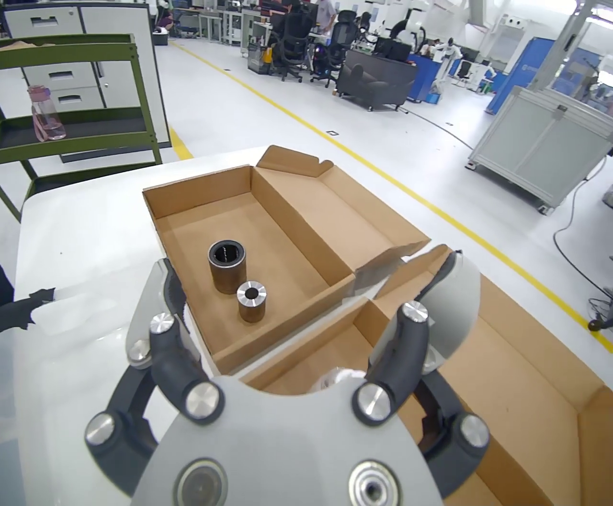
Q: What's the camera depth reading for the spot at (293, 137)? Tell me briefly.
A: 81.6 inches from the camera.
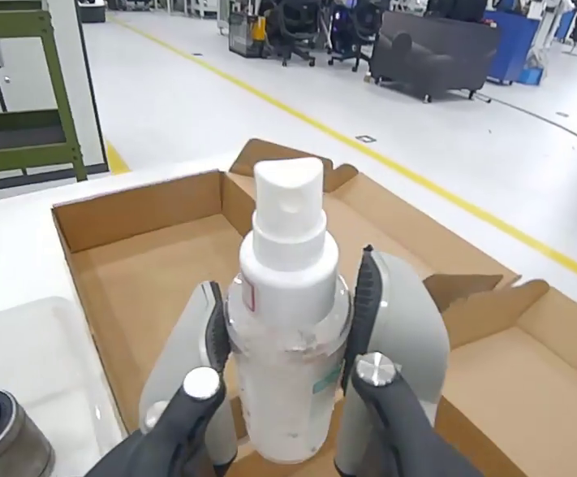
Q: What's the camera depth reading for the white spray bottle at (287, 358)? Tell me briefly.
A: 4.1 inches from the camera.
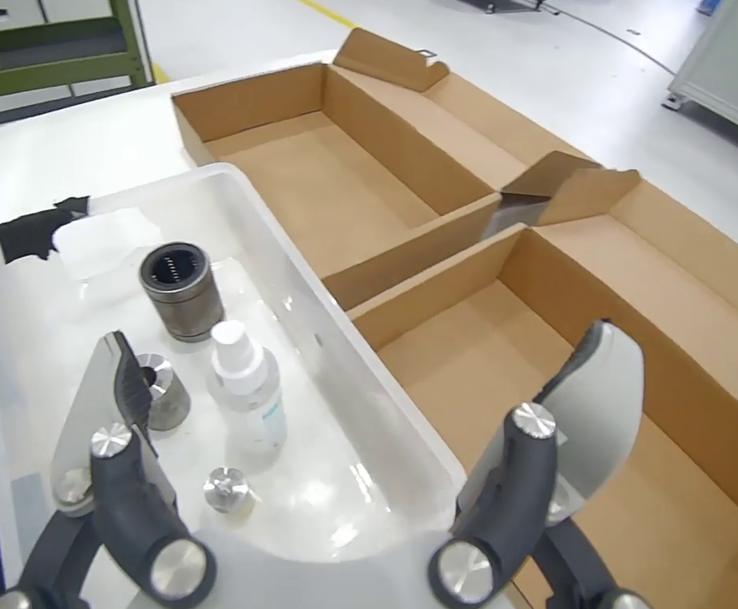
Q: What's the camera depth reading for the green shelf cart at (0, 52)? Tell me briefly.
A: 37.9 inches from the camera.
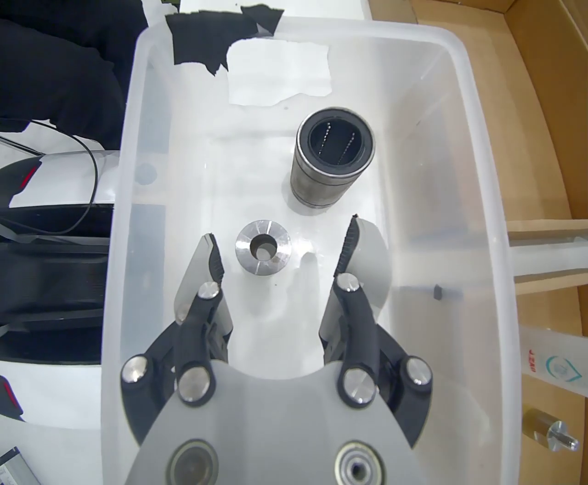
Q: What's the camera depth reading for the spot at (291, 132)? Tell me briefly.
A: 8.4 inches from the camera.
